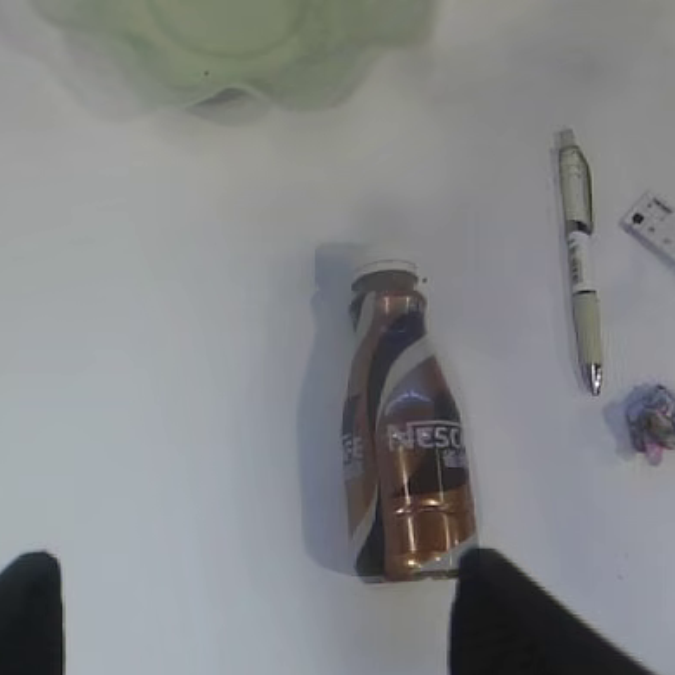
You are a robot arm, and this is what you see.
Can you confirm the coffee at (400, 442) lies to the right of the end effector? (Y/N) Y
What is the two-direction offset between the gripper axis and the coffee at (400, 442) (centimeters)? 6.7 centimeters right / 8.9 centimeters down
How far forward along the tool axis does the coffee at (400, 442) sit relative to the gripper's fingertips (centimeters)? 24.9 centimeters
